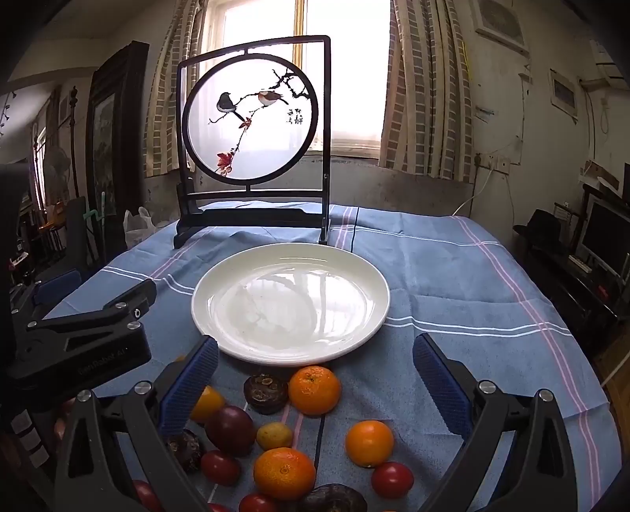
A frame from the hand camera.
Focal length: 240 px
- The empty white plate seen at column 291, row 299 is how far from the camera? A rough figure will do.
- 331 mm
- If you measured from the camera, would the purple passion fruit seen at column 230, row 430 or the black-framed round bird screen seen at column 252, row 117 be closer?
- The purple passion fruit
- For this image, determine the depth of the spot at column 481, row 269. A rough figure will do.
- 402 mm
- Checking: how far is the blue tablecloth seen at column 452, row 284 from my camera right now? A rough figure will do.
- 369 mm
- Find the distance between the small yellow fruit seen at column 274, row 435 and the camera. A rough figure will do.
- 151 mm
- I need to know which of the spot at column 195, row 262 and the spot at column 144, row 115 is farther from the camera.
- The spot at column 144, row 115
- what is distance between the black-framed round bird screen seen at column 252, row 117 and the small yellow fruit seen at column 274, row 435
A rough figure will do.
- 522 mm
